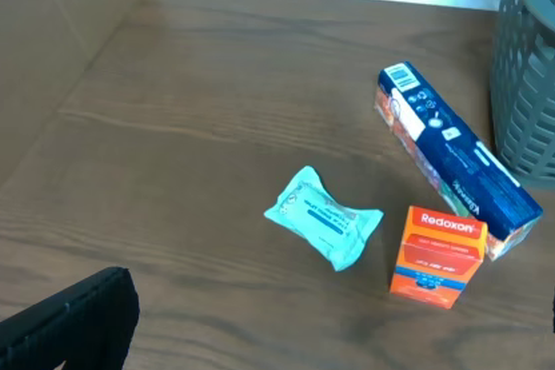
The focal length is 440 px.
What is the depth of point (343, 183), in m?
0.56
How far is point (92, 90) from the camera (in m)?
0.67
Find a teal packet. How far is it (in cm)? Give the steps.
Position in the image: (335, 226)
Edges: (287, 185), (363, 245)
Apparent size = √((363 − 287)² + (245 − 185)²) = 97 px
Physical size ≈ 11.7 cm
Depth = focal length × physical size / apparent size = 440 × 11.7 / 97 = 53.1 cm
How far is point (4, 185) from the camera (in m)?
0.57
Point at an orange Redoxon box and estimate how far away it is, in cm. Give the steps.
Position in the image: (442, 250)
Edges: (400, 249), (478, 267)
Apparent size = √((478 − 400)² + (267 − 249)²) = 80 px
Physical size ≈ 6.7 cm
Depth = focal length × physical size / apparent size = 440 × 6.7 / 80 = 36.9 cm
